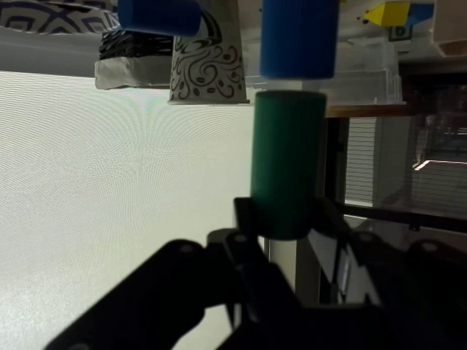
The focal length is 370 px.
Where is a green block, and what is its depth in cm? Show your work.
Location: (288, 161)
Endpoints: (281, 239), (291, 90)
Size in pixels = sqrt((291 - 281)^2 + (239 - 90)^2) = 149 px
Actual size: about 6.0 cm
Depth = focal length * actual size / size in pixels = 370 * 6.0 / 149 = 14.9 cm
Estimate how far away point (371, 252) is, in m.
0.12
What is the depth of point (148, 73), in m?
0.45
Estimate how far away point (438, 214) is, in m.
1.30
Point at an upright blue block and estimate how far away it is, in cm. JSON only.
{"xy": [300, 41], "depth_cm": 13.3}
